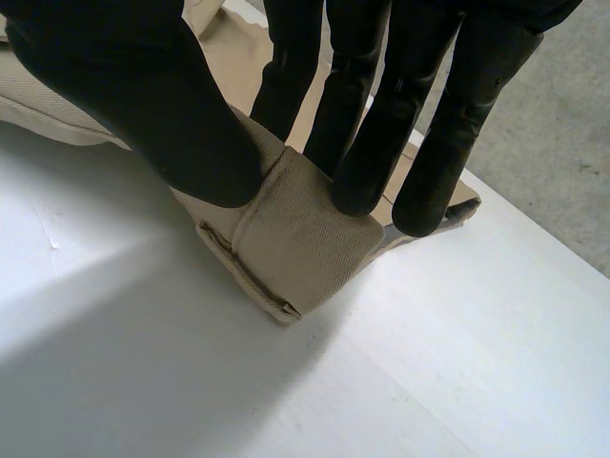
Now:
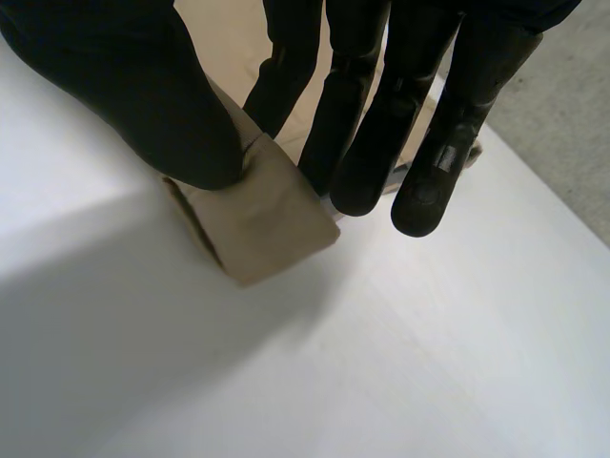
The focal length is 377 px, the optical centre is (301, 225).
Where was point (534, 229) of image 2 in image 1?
[505, 246]
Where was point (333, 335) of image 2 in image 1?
[309, 409]
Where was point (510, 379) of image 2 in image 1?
[513, 418]
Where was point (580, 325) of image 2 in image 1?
[570, 341]
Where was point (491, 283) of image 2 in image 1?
[474, 312]
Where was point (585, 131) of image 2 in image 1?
[533, 145]
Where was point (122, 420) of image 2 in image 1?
out of view
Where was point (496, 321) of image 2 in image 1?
[486, 353]
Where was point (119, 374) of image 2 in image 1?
out of view
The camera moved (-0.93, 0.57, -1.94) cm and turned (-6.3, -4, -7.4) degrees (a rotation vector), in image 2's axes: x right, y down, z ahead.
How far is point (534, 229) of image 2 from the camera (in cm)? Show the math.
In image 1: (505, 246)
Lens distortion: small
With the camera's turn undone = (505, 246) rotated by (6.3, 4, 7.4) degrees = (538, 233)
Disparity in x = 538 - 534 = 4 px, too small to triangulate
Depth ≈ 43.1 cm
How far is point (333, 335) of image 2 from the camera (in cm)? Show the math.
In image 1: (309, 409)
Lens distortion: small
With the camera's turn undone = (309, 409) rotated by (6.3, 4, 7.4) degrees = (314, 362)
Disparity in y = 362 - 335 = 27 px
Pixels from centre = 362 - 225 = 137 px
Depth = (focal length · move down - pixels from centre · move ahead) / disparity = (377 · 0.57 - 137 · (-1.94)) / 27 = (214.89 - (-265.78)) / 27 = 480.67 / 27 = 17.8 cm
